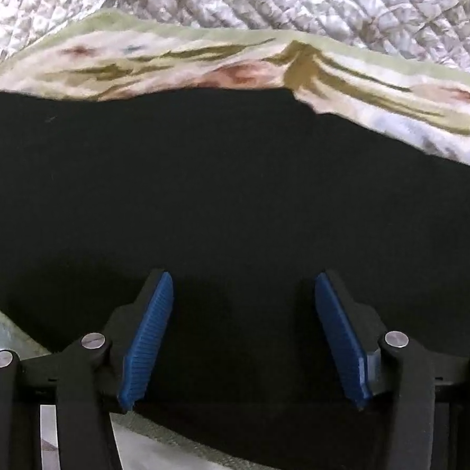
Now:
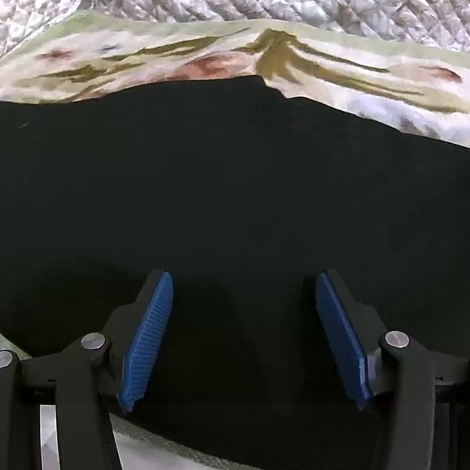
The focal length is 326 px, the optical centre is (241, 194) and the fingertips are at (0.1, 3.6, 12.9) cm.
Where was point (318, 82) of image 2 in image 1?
[344, 97]
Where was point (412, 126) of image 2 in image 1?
[433, 147]
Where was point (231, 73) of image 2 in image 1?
[259, 83]
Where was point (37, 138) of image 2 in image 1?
[58, 134]
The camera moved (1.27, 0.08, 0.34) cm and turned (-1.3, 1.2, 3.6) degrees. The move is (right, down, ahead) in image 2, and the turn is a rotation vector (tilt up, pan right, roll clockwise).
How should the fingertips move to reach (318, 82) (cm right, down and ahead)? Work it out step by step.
Same point in image 1: (344, 97)
Lens distortion: too large to triangulate
Depth ≈ 28.0 cm
Right of the camera ≈ 7.0 cm
Down from the camera ≈ -10.3 cm
Offset = (right, down, depth) − fingertips = (7.0, -10.3, 28.0) − (0.1, 3.6, 12.9) = (6.9, -13.9, 15.1) cm
Between the fingers? no
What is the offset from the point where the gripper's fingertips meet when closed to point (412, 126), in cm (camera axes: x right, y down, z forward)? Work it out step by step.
Same point in image 1: (433, 147)
Lens distortion: too large to triangulate
Depth ≈ 22.1 cm
Right of the camera ≈ 13.0 cm
Down from the camera ≈ -5.2 cm
Offset = (right, down, depth) − fingertips = (13.0, -5.2, 22.1) − (0.1, 3.6, 12.9) = (12.9, -8.8, 9.2) cm
Between the fingers? no
